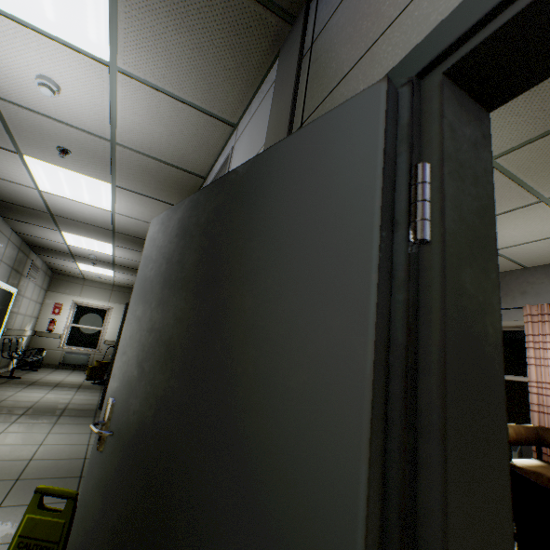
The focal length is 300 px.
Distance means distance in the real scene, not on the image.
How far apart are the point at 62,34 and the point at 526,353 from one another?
6.33 metres

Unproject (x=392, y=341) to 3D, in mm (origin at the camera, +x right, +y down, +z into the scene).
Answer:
(234, 133, 592)

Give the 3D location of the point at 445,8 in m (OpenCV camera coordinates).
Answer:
(0.42, -0.66, 0.76)

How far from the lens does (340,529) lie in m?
0.50

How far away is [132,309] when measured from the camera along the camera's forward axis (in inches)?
61.1

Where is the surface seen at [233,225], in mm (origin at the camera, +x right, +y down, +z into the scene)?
(-148, -171, 1049)

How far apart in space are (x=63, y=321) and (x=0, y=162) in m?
8.73

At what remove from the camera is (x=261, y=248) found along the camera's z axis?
2.93ft

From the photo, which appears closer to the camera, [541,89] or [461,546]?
[461,546]

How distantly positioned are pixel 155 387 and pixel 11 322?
9460 mm

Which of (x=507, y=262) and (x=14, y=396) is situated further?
(x=14, y=396)

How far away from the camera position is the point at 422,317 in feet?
1.95

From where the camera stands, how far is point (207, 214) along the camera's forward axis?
4.02 ft

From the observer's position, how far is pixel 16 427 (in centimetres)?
399

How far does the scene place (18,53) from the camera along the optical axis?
225cm

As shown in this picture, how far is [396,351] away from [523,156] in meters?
2.96

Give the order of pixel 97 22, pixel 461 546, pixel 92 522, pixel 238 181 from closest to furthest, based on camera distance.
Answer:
pixel 461 546, pixel 238 181, pixel 92 522, pixel 97 22

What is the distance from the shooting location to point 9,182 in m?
4.32

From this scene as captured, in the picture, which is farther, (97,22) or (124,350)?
(97,22)

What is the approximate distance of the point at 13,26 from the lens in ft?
6.73

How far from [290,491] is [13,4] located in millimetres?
3024

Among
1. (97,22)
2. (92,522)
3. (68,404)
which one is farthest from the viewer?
(68,404)

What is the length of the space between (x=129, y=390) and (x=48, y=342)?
39.1 ft
